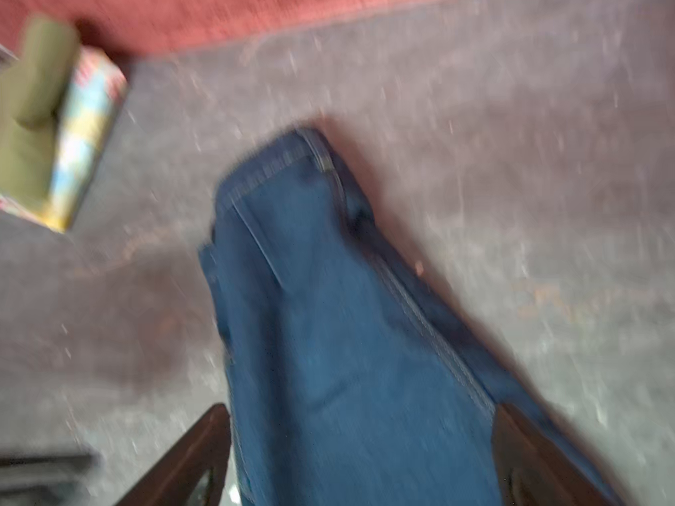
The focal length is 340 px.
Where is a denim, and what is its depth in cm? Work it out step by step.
Pixel: (367, 386)
Opposite edges: (240, 493), (455, 315)
Apparent span = √((455 − 240)² + (493 − 315)²) = 279 px
Real span ≈ 20.7 cm
Distance from the camera = focal length × real span ÷ apparent span = 340 × 20.7 ÷ 279 = 25.2 cm
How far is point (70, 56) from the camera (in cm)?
46.0
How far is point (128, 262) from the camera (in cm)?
40.4
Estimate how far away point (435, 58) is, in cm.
34.9
